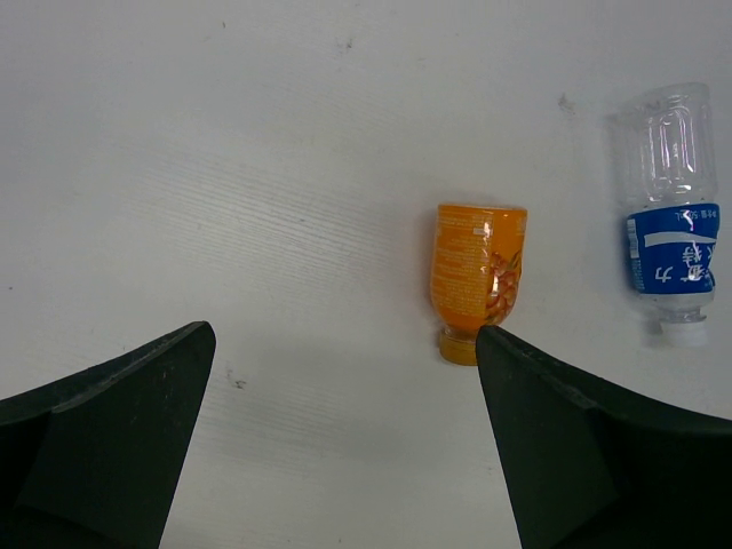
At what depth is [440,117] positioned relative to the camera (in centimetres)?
35.6

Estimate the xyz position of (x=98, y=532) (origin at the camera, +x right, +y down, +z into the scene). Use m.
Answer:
(-0.051, 0.049, 0.085)

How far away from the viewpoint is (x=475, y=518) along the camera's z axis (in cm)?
35.8

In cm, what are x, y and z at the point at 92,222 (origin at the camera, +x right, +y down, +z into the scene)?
(-18.7, -4.1, 30.7)

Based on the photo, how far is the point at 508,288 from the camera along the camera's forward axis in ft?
0.99

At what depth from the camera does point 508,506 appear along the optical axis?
14.32 inches

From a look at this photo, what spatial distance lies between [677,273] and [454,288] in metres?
0.18

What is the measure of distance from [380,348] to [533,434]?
24.3cm

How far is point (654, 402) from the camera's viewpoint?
0.276 ft

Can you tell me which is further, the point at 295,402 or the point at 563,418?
the point at 295,402

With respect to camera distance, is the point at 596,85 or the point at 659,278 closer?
the point at 659,278

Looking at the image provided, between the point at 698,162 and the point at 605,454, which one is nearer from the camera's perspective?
the point at 605,454

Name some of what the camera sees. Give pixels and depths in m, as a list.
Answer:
- blue label (673, 246): 0.339 m
- short orange bottle (478, 269): 0.296 m

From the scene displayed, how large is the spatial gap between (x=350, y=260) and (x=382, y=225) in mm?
37

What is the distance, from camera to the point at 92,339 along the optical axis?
1.005 feet

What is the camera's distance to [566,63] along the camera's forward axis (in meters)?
0.38

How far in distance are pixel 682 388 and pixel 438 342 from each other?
0.24 m

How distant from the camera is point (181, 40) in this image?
0.32 metres
